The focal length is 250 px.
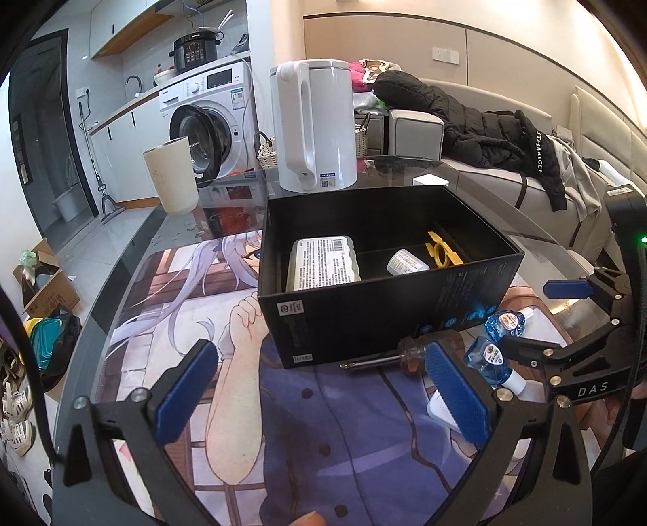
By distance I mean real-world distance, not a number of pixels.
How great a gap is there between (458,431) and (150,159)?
49.2 centimetres

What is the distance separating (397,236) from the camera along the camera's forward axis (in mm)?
247

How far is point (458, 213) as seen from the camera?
20.0 cm

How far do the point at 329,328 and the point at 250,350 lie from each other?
7.5 centimetres

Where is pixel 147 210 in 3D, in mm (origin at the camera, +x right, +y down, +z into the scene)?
(-1405, -471, 1601)

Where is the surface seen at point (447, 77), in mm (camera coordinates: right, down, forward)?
(766, -1174, 1041)

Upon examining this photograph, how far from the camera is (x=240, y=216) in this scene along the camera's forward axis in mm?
349

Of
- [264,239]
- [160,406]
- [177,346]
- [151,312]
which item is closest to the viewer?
[160,406]

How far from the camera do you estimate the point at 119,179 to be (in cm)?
149.0

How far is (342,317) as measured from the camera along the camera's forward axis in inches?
5.24

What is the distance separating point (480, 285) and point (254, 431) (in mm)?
172

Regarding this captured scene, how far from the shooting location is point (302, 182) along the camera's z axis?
1.258 ft

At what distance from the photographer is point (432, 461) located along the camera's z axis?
0.103 m

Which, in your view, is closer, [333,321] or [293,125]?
[333,321]

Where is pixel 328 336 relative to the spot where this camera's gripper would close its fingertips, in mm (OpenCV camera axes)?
(4, 5, 13)

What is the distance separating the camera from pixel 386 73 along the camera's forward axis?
815mm

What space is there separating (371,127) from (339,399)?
4.018ft

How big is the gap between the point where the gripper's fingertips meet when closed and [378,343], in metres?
0.049

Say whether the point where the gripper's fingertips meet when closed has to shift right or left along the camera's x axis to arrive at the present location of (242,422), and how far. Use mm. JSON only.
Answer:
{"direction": "left", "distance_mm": 51}

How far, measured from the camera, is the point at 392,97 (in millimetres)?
879

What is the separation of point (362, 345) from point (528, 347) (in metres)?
0.118

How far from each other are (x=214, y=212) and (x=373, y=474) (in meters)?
0.395

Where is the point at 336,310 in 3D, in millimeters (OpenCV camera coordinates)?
(7, 21, 129)

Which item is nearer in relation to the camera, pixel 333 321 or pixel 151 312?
pixel 333 321

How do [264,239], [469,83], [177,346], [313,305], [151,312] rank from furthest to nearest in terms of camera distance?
1. [469,83]
2. [151,312]
3. [177,346]
4. [264,239]
5. [313,305]

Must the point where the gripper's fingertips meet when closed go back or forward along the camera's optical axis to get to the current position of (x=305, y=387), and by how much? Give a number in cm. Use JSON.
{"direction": "forward", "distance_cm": 2.1}

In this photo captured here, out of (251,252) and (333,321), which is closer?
(333,321)
